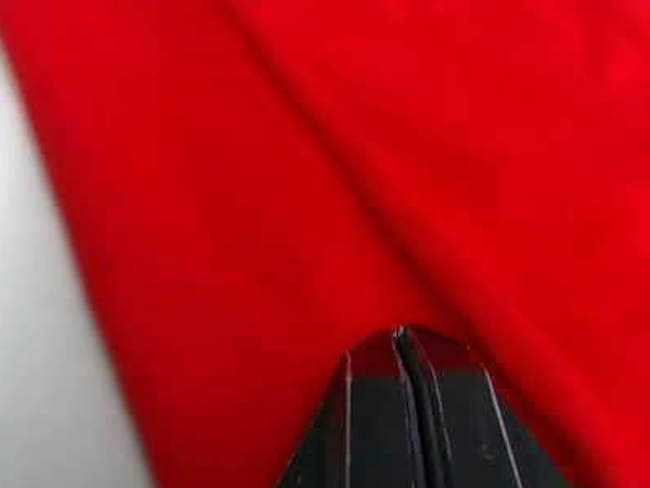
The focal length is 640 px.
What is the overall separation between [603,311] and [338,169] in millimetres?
54

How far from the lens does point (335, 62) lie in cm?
13.9

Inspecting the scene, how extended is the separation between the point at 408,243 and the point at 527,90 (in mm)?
55

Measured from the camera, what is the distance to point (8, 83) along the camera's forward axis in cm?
13.9

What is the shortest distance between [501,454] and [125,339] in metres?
0.06

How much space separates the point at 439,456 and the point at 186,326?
4.8 centimetres

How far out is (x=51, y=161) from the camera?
125 mm

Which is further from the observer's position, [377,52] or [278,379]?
[377,52]

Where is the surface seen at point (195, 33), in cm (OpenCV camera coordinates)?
(-2.9, -4.7, 14.8)

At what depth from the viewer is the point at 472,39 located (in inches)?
5.87

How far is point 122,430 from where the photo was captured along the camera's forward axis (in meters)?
0.09

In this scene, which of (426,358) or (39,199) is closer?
(426,358)

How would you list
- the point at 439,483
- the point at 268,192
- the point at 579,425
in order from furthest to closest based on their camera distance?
the point at 268,192
the point at 579,425
the point at 439,483

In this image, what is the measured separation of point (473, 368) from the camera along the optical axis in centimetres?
7.3

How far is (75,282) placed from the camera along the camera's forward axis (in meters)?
0.11

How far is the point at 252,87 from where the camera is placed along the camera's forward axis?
0.14 meters

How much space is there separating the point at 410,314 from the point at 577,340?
26 millimetres

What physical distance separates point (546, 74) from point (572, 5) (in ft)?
0.09

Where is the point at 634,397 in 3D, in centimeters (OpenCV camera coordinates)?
(4.6, 2.3, 9.0)

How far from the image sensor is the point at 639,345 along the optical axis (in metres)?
0.10

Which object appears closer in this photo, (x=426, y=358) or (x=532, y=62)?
(x=426, y=358)

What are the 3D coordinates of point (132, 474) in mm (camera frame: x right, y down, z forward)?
(-27, 32, 88)

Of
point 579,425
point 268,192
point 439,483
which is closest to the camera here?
point 439,483
